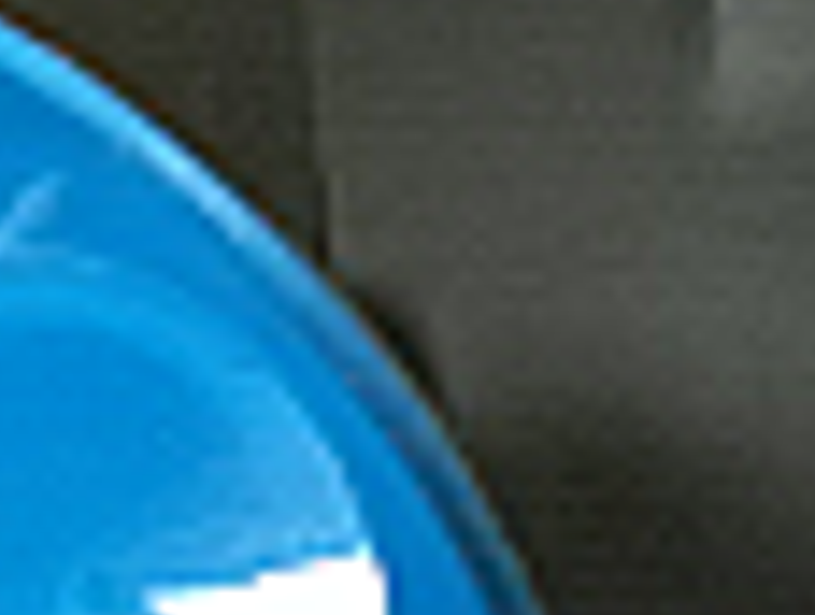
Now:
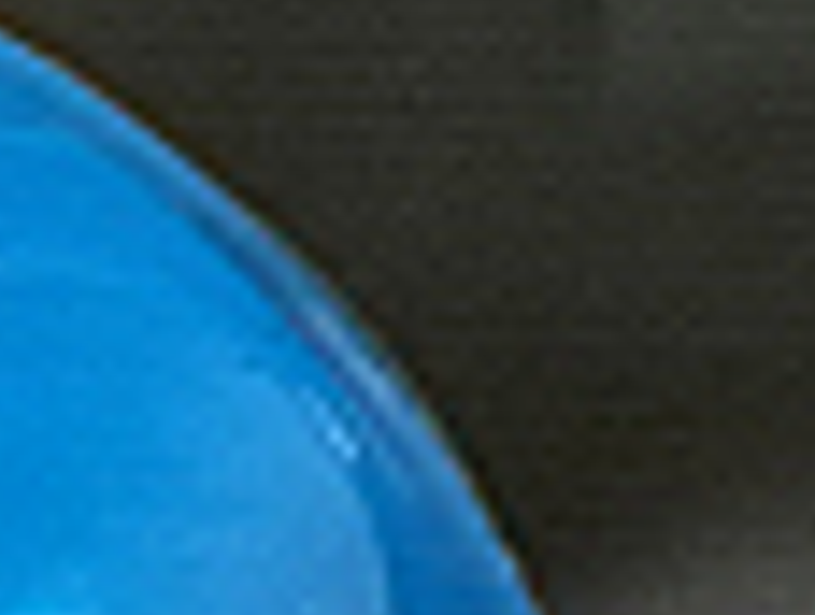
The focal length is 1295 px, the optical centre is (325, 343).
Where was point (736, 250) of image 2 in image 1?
out of view
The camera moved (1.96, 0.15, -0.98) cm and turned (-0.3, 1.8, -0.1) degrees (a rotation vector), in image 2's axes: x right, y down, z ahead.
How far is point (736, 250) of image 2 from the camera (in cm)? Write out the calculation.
In image 1: out of view, so can't triangulate
Depth by eye ≈ 38.8 cm
